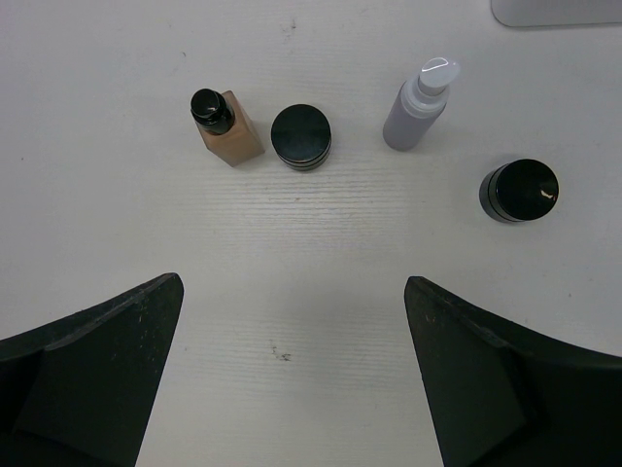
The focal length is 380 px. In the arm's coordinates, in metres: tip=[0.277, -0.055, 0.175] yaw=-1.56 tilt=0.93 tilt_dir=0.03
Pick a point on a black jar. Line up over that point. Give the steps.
Black jar: pixel (518, 192)
Where the gripper would land: (308, 270)
Gap right in the picture ≈ 0.152 m
Gap up in the picture ≈ 0.057 m
Picture right, in the arm's axes = (cos(yaw), sin(yaw)) = (cos(-1.56), sin(-1.56)) = (0.011, -1.000)
Picture up, in the arm's axes = (-sin(yaw), cos(yaw)) = (1.000, 0.011)
Move = gap right × picture right + gap up × picture up = 0.152 × (0.011, -1.000) + 0.057 × (1.000, 0.011) = (0.059, -0.151) m
Goal = tip + move = (0.277, -0.055) + (0.059, -0.151) = (0.336, -0.206) m
Distance to move = √(0.059² + (-0.151)²) = 0.162 m
Lined up before moving (within 0.02 m)? 0.162 ≥ 0.02, so no
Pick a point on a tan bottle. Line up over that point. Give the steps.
Tan bottle: pixel (230, 128)
Where the gripper would land: (308, 270)
Gap right in the picture ≈ -0.047 m
Gap up in the picture ≈ 0.094 m
Picture right, in the arm's axes = (cos(yaw), sin(yaw)) = (cos(-1.56), sin(-1.56)) = (0.011, -1.000)
Picture up, in the arm's axes = (-sin(yaw), cos(yaw)) = (1.000, 0.011)
Move = gap right × picture right + gap up × picture up = -0.047 × (0.011, -1.000) + 0.094 × (1.000, 0.011) = (0.093, 0.048) m
Goal = tip + move = (0.277, -0.055) + (0.093, 0.048) = (0.370, -0.007) m
Distance to move = √(0.093² + 0.048²) = 0.105 m
Lined up before moving (within 0.02 m)? 0.105 ≥ 0.02, so no
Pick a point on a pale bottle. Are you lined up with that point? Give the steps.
Pale bottle: pixel (418, 107)
Where the gripper would land: (308, 270)
Gap right in the picture ≈ 0.069 m
Gap up in the picture ≈ 0.099 m
Picture right, in the arm's axes = (cos(yaw), sin(yaw)) = (cos(-1.56), sin(-1.56)) = (0.011, -1.000)
Picture up, in the arm's axes = (-sin(yaw), cos(yaw)) = (1.000, 0.011)
Move = gap right × picture right + gap up × picture up = 0.069 × (0.011, -1.000) + 0.099 × (1.000, 0.011) = (0.100, -0.068) m
Goal = tip + move = (0.277, -0.055) + (0.100, -0.068) = (0.377, -0.123) m
Distance to move = √(0.100² + (-0.068)²) = 0.121 m
Lined up (within 0.02 m)? 0.121 ≥ 0.02, so no
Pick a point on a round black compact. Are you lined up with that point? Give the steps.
Round black compact: pixel (301, 136)
Where the gripper would land: (308, 270)
Gap right in the picture ≈ -0.003 m
Gap up in the picture ≈ 0.099 m
Picture right, in the arm's axes = (cos(yaw), sin(yaw)) = (cos(-1.56), sin(-1.56)) = (0.011, -1.000)
Picture up, in the arm's axes = (-sin(yaw), cos(yaw)) = (1.000, 0.011)
Move = gap right × picture right + gap up × picture up = -0.003 × (0.011, -1.000) + 0.099 × (1.000, 0.011) = (0.099, 0.004) m
Goal = tip + move = (0.277, -0.055) + (0.099, 0.004) = (0.376, -0.051) m
Distance to move = √(0.099² + 0.004²) = 0.099 m
Lined up (within 0.02 m)? 0.099 ≥ 0.02, so no
